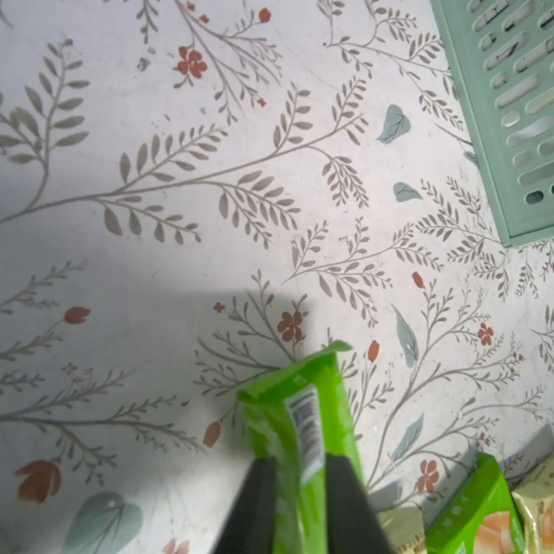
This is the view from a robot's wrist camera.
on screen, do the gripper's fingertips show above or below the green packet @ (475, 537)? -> Above
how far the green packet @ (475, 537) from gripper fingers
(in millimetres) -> Around 129 mm
